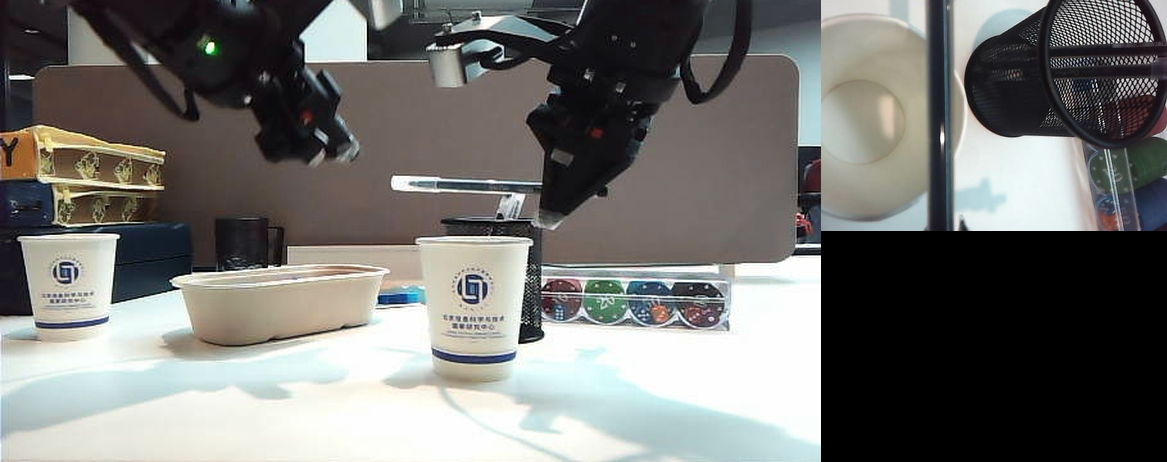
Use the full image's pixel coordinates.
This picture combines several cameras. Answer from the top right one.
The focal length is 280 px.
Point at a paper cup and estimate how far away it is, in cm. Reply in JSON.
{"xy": [858, 116], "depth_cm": 17.6}
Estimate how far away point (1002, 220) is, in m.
0.22
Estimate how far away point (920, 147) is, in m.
0.15
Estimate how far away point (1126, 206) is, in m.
0.23
